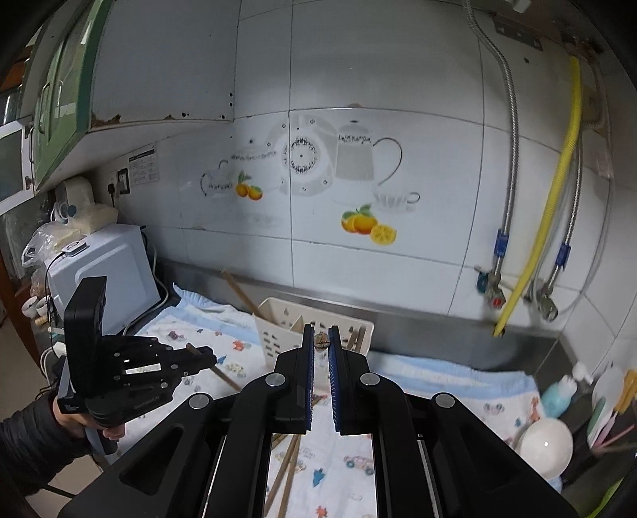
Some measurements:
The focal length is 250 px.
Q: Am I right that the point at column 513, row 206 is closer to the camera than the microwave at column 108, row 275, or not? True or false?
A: True
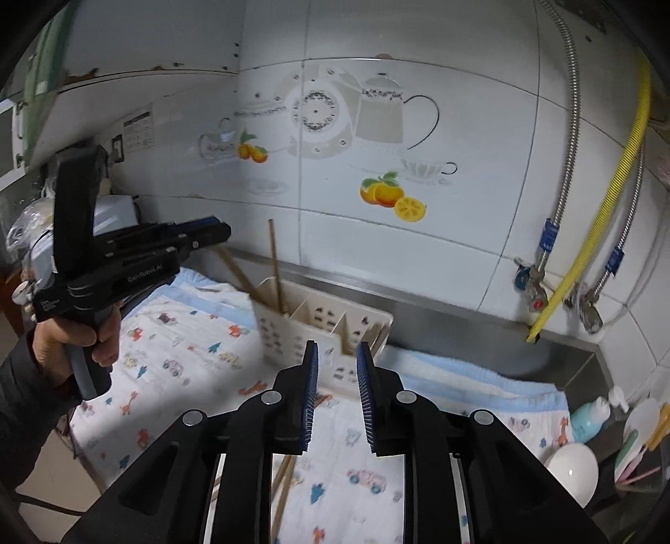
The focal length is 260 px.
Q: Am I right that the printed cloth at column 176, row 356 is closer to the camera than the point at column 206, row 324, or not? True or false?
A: True
